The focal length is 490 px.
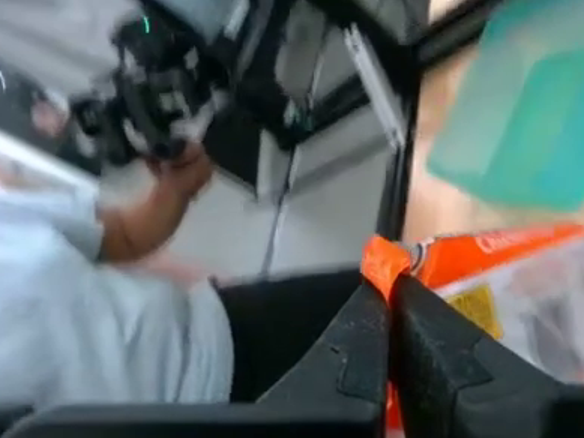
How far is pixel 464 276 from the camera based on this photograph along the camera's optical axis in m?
0.11

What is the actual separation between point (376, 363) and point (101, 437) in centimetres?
3.8

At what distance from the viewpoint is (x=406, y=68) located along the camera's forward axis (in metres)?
0.61

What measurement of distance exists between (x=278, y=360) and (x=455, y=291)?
63.7 centimetres

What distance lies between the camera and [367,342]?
2.82 inches

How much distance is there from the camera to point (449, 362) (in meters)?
0.06

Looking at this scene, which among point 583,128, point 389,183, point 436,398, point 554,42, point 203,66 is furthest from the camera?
point 203,66

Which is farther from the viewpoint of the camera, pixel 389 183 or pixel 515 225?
pixel 389 183

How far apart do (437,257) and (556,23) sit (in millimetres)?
407

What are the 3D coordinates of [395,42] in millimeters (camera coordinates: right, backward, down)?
(128, -590, -217)

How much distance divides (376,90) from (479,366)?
0.56 m

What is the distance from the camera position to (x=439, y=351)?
67 millimetres

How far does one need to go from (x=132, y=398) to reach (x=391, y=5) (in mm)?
570

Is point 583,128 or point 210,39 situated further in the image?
point 210,39

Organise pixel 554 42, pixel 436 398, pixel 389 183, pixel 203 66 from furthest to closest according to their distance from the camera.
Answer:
1. pixel 203 66
2. pixel 389 183
3. pixel 554 42
4. pixel 436 398

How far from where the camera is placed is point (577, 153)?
34.3 centimetres

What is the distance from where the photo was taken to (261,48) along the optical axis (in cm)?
74.7

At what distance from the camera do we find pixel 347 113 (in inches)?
28.63

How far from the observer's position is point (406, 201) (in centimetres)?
54.0

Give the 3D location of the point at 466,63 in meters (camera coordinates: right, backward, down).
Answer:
(0.208, -0.564, -0.185)

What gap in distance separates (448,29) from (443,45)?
0.067ft

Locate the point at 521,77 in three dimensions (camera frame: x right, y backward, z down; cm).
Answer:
(22.0, -44.7, -13.6)

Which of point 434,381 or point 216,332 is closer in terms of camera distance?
point 434,381
